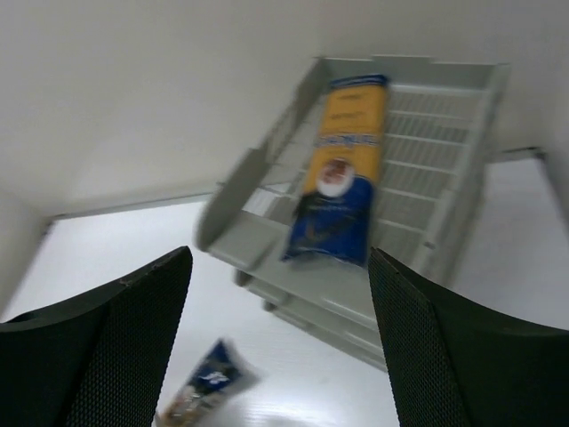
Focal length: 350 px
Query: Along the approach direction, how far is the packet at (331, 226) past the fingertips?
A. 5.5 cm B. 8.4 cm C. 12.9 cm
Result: C
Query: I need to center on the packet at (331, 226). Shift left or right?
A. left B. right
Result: B
